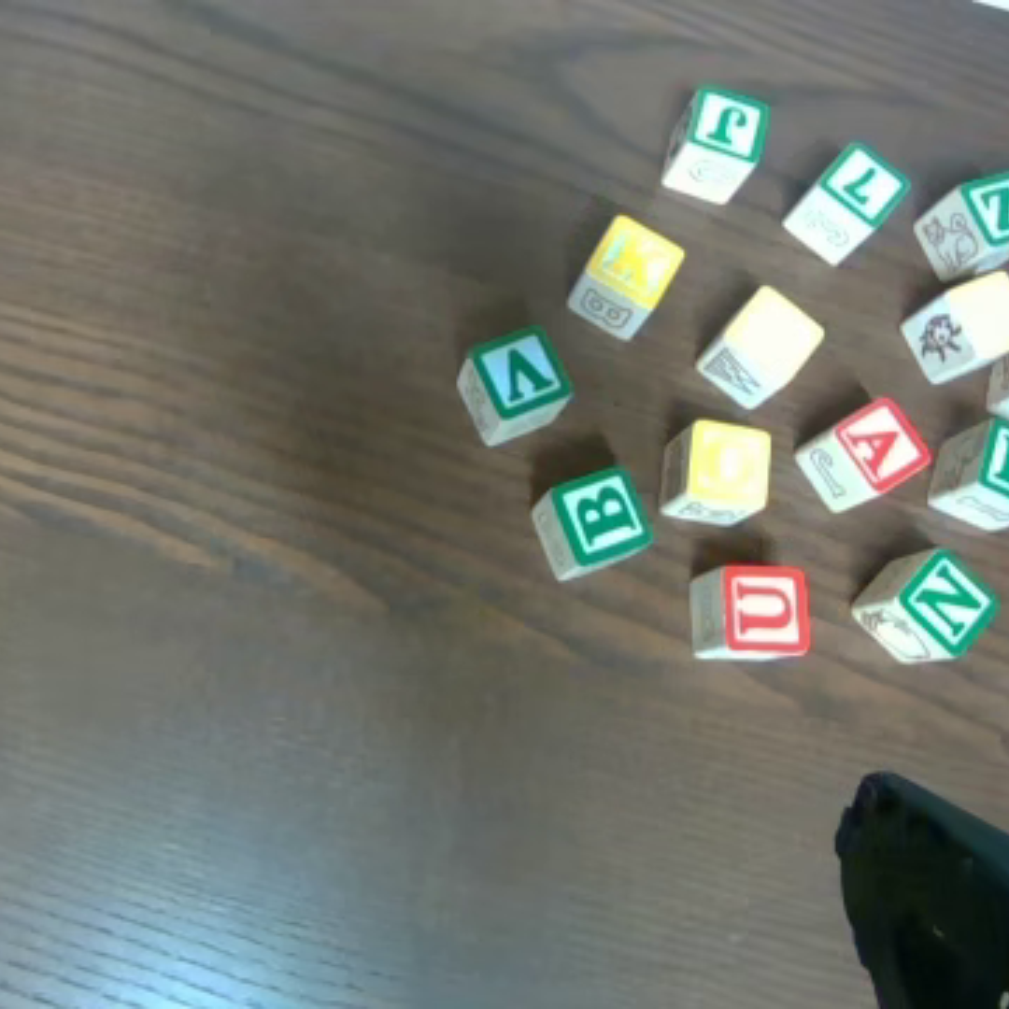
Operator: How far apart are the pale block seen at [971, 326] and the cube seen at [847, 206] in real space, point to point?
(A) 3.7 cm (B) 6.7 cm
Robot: B
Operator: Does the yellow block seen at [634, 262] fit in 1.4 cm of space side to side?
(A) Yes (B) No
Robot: B
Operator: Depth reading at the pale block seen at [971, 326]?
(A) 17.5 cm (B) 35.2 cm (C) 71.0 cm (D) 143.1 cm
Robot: B
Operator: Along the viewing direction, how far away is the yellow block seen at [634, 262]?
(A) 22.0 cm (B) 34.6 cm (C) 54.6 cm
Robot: B
